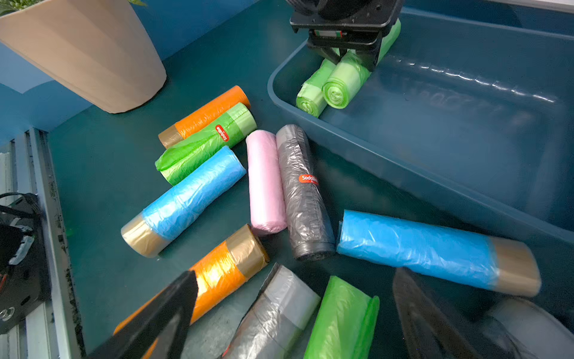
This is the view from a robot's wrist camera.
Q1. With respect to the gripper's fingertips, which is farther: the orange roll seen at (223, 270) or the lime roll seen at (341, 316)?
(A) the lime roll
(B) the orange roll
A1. (B) the orange roll

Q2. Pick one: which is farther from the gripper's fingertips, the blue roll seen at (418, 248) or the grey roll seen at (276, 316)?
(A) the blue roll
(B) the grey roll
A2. (A) the blue roll

